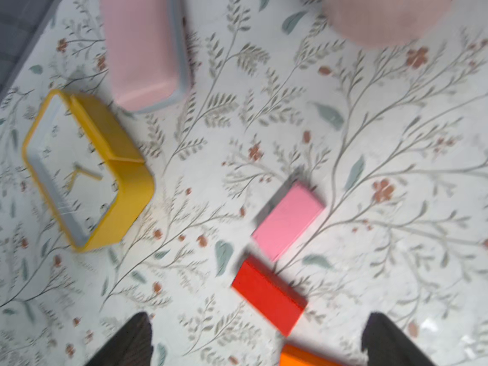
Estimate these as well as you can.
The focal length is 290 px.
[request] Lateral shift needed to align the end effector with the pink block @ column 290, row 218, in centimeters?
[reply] right 2.0
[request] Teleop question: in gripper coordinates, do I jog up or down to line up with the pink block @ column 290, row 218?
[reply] down
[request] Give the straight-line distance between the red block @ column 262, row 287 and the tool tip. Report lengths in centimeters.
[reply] 15.0
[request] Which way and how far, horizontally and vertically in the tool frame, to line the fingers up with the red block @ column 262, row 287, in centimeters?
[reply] left 0.2 and down 10.4
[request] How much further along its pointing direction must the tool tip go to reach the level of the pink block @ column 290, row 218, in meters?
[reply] 0.123
